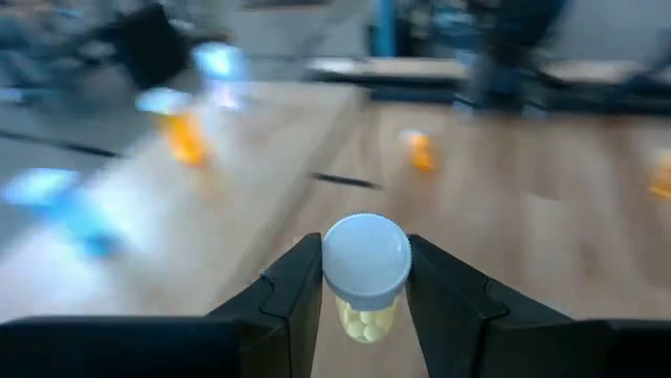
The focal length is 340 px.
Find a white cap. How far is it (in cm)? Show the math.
Pixel: (367, 260)
Edge pixels: (364, 310), (369, 215)
Size in the image = √((369 - 364)² + (310 - 215)²) = 95 px
Real size ≈ 2.7 cm
Depth = focal length × real size / size in the image = 340 × 2.7 / 95 = 9.7 cm
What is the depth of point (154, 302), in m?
0.207
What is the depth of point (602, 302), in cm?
30.9
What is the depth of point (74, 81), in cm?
285.5
